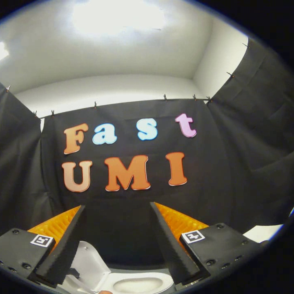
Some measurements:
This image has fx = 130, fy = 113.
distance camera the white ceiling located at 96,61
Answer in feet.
7.0 feet
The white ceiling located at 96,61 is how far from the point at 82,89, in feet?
2.8 feet
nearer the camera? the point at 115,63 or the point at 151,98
the point at 151,98
